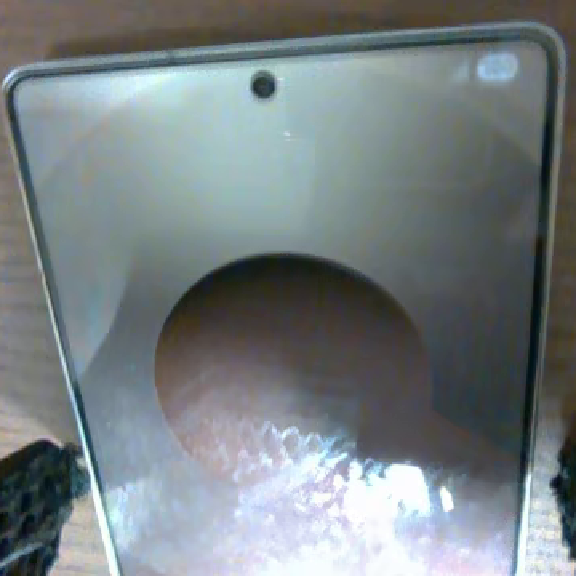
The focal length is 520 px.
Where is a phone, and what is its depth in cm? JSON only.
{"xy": [271, 162], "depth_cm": 8.0}
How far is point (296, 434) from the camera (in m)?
0.094
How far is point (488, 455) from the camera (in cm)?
9.4
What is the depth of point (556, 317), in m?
0.086
